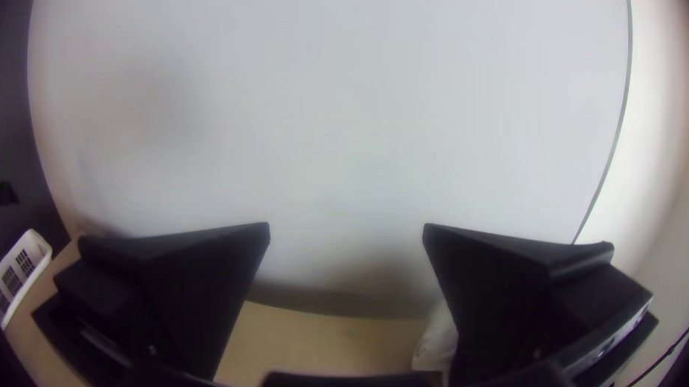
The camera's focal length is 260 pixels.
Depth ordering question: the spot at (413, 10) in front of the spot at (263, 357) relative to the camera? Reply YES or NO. YES
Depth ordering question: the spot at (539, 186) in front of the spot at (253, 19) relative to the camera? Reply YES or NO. NO
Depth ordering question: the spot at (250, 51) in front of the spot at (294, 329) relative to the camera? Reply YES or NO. YES
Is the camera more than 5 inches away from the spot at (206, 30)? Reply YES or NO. YES
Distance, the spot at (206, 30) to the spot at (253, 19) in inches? 3.6
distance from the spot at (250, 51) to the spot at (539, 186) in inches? 24.2
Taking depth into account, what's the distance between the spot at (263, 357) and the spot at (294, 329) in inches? 3.4
